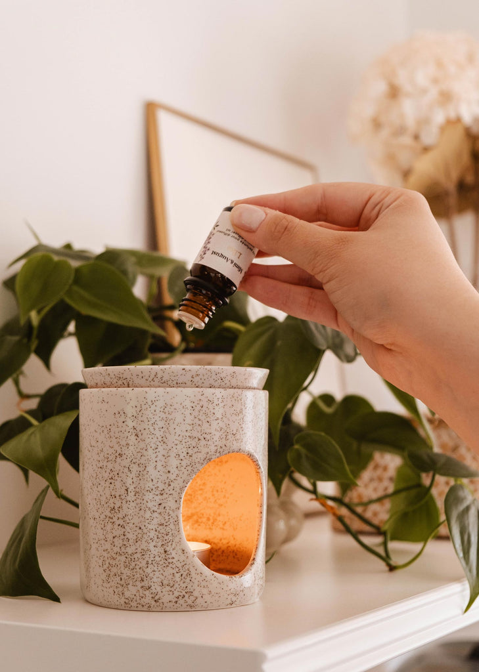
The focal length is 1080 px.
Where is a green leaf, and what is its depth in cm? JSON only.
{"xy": [278, 359], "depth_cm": 56.6}
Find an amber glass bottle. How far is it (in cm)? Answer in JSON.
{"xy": [215, 272], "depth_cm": 52.3}
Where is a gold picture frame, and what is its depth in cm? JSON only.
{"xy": [206, 175], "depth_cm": 81.0}
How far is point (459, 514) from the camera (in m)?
0.540
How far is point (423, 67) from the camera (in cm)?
94.4
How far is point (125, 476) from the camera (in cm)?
48.4
